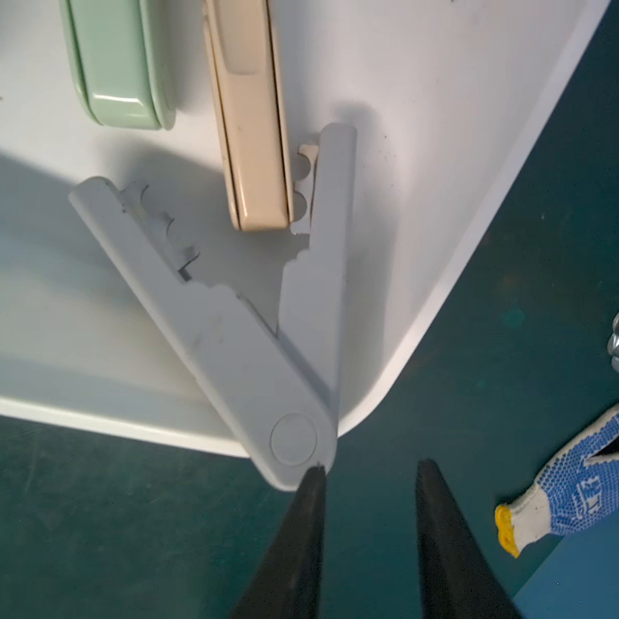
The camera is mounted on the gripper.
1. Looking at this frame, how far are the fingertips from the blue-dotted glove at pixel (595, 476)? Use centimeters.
approx. 34.6 cm
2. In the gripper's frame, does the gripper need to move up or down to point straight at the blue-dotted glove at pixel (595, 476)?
down
